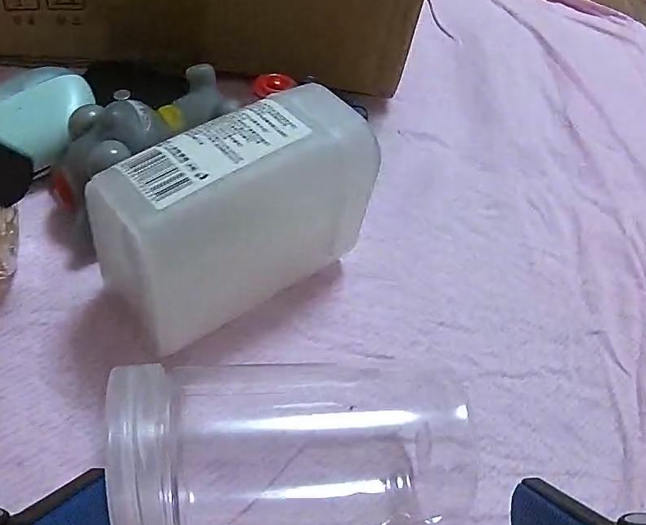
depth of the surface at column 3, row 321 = 19 centimeters
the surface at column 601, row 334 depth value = 23 centimeters
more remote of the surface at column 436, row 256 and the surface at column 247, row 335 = the surface at column 436, row 256
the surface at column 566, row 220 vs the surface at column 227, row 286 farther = the surface at column 566, row 220
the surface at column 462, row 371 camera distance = 21 centimeters
